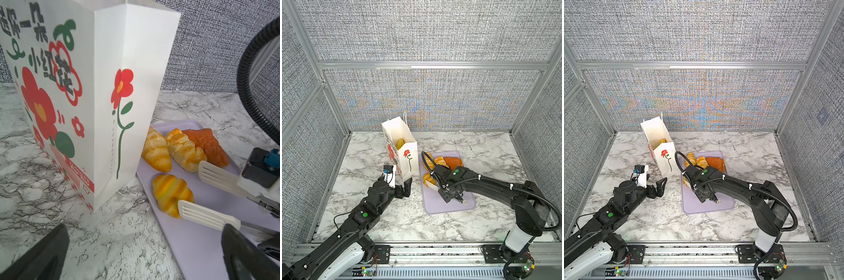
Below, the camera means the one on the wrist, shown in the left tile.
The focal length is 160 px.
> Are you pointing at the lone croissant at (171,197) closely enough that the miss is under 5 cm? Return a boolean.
False
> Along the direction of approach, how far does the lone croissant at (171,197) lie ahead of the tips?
14.4 cm.
